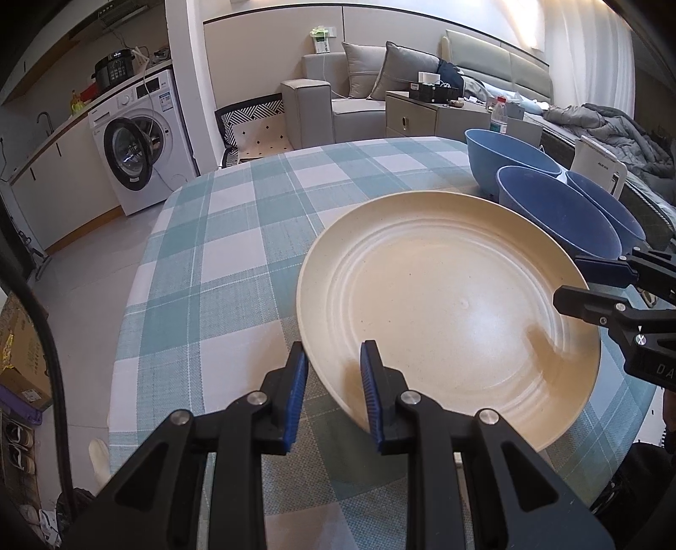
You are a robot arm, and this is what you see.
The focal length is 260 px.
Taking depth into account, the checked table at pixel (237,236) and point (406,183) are 0.256 metres apart.
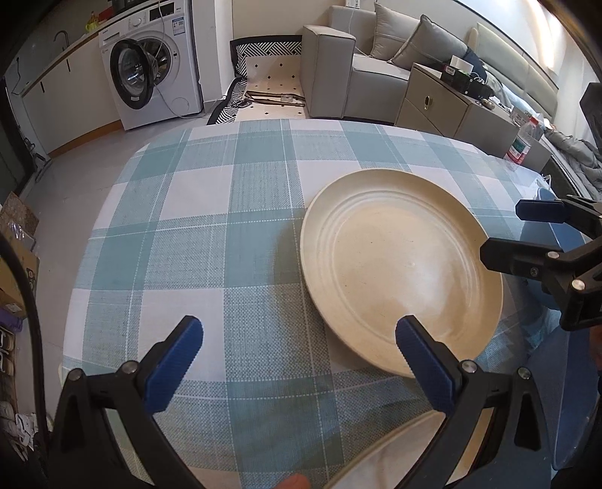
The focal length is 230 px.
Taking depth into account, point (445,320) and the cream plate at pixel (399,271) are 0.061 metres apart.
